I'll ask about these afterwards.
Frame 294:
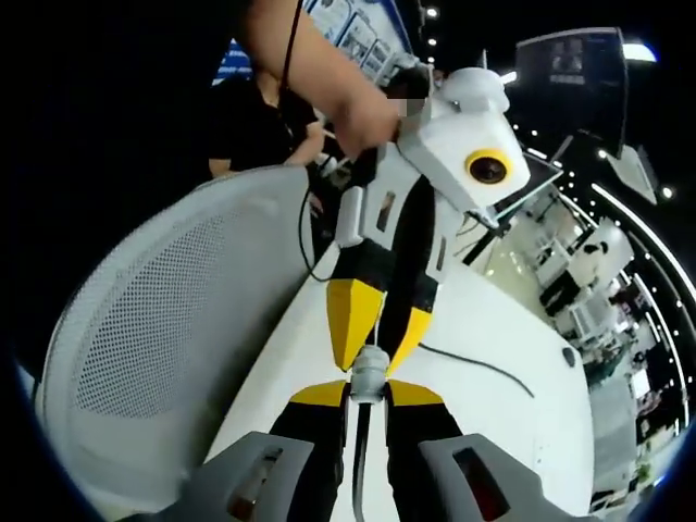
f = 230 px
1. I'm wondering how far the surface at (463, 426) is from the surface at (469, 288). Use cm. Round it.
35
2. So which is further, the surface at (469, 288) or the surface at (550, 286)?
surface at (550, 286)
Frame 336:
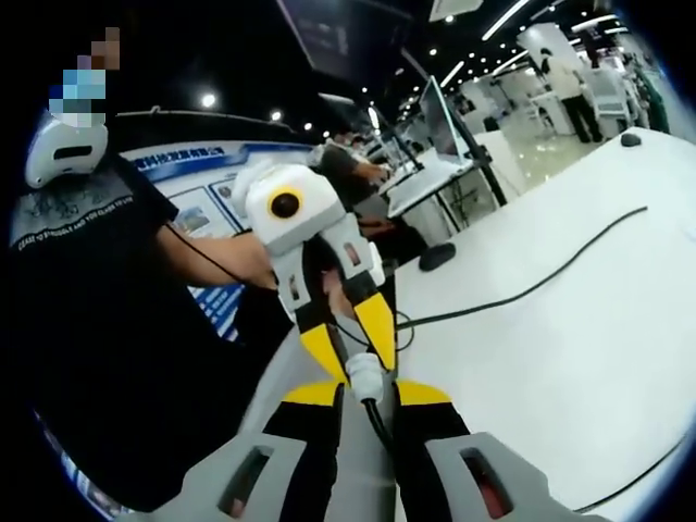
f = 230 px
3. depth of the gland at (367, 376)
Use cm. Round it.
11
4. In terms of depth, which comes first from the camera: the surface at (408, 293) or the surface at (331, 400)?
surface at (331, 400)
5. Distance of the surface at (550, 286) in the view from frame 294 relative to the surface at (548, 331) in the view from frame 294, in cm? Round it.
293
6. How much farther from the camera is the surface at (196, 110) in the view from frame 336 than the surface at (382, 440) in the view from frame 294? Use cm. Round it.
107
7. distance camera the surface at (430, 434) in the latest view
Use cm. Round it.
6
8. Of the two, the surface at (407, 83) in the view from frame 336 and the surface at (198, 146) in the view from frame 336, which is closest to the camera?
surface at (198, 146) in the view from frame 336
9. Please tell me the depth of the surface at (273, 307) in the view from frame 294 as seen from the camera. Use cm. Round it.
30
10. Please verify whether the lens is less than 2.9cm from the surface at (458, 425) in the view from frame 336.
No.
